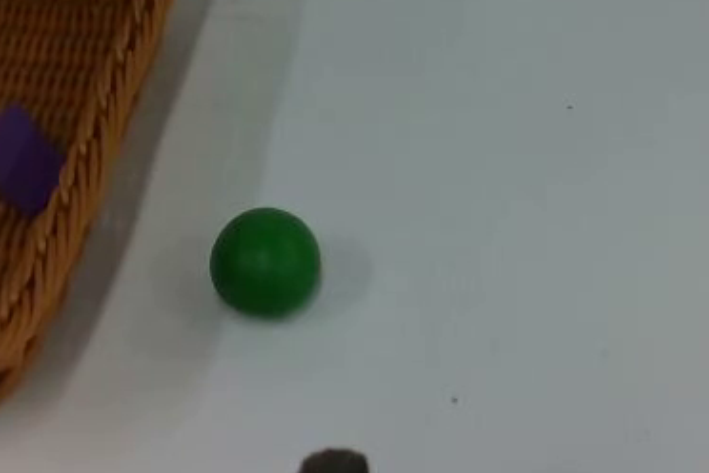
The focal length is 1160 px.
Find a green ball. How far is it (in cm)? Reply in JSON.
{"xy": [267, 260], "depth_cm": 44.4}
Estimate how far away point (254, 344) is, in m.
0.459
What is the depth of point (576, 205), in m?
0.507
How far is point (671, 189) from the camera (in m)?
0.512
